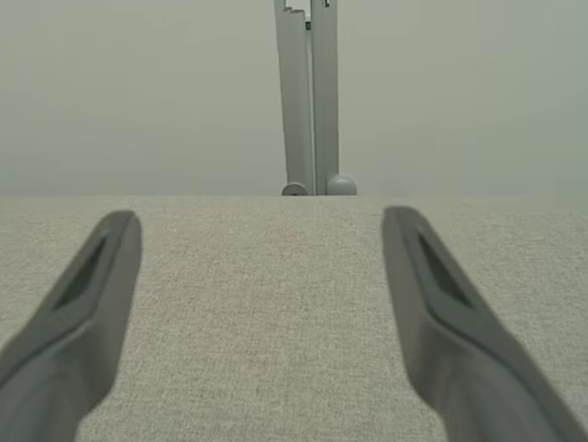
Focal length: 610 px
Q1. Estimate the real-world distance between the surface at (514,98) and the surface at (199,101). Use millimeters. No need to be exact. Just the number.
A1. 391

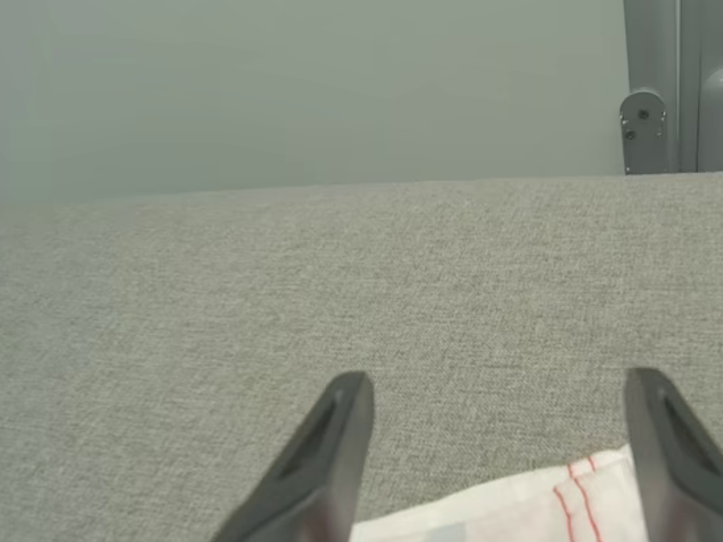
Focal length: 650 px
Q2. Estimate the real-world distance between the surface at (370,15) and the surface at (442,216). Use millimeters. No need to be exact. Just the number.
A2. 331

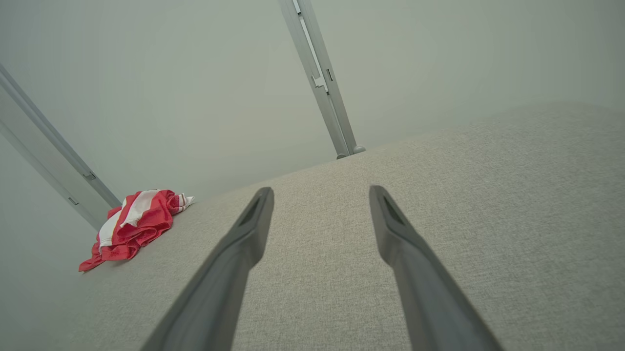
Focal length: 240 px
Q3. Estimate the real-world distance between the surface at (103,281) and the surface at (85,49). Use millimeters. No need to be exact. Just the number.
A3. 721

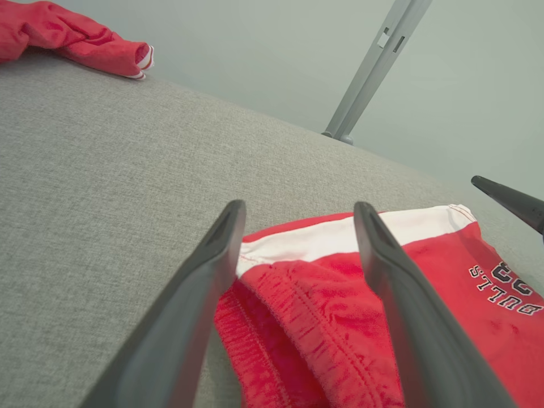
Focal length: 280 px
Q4. Estimate the real-world distance between the surface at (114,268) and the surface at (239,294). Use millimeters. No need to be exact. Just the number.
A4. 74

